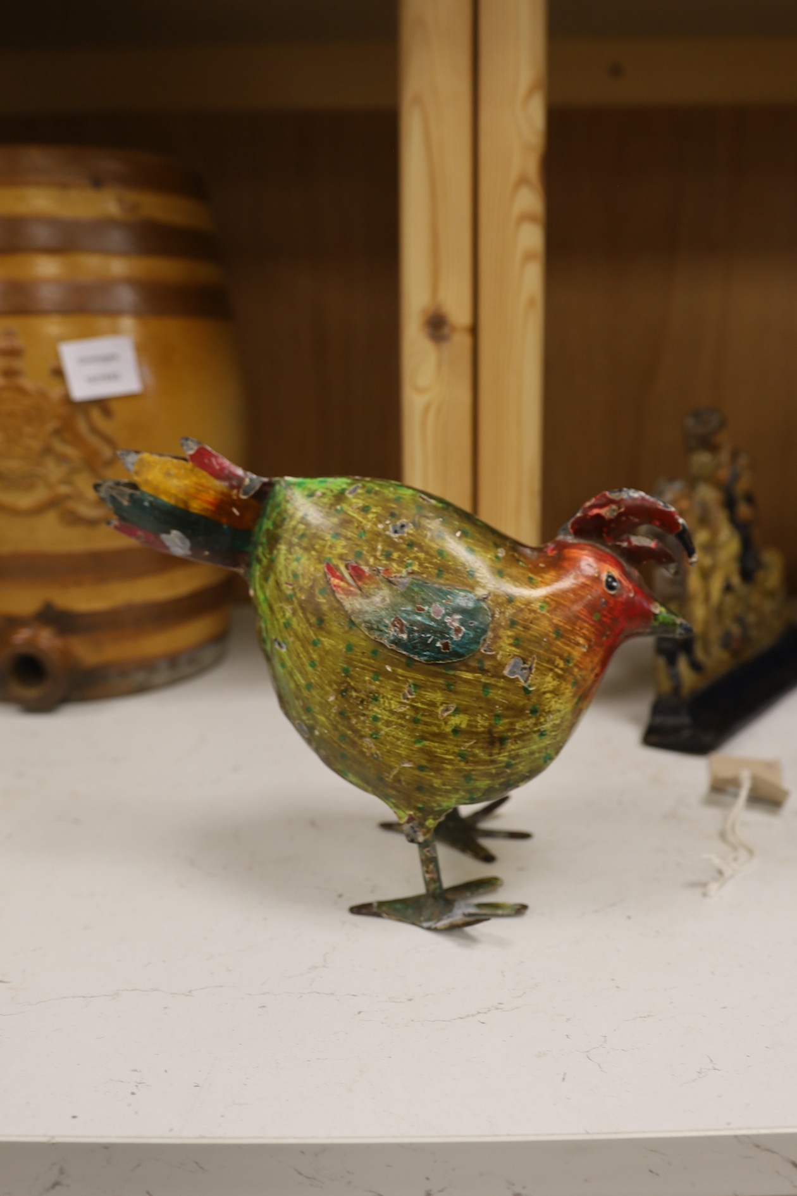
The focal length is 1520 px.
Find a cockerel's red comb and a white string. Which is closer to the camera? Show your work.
Cockerel's red comb: pixel (626, 521), depth ≈ 60.3 cm
White string: pixel (732, 842), depth ≈ 66.9 cm
Depths: 60.3 < 66.9
Closer: cockerel's red comb
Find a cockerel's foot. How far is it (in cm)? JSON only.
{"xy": [444, 905], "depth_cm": 60.9}
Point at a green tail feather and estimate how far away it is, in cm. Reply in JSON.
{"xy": [176, 526], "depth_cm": 60.8}
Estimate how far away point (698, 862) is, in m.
0.659
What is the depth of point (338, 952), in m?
0.594
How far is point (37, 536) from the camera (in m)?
0.819
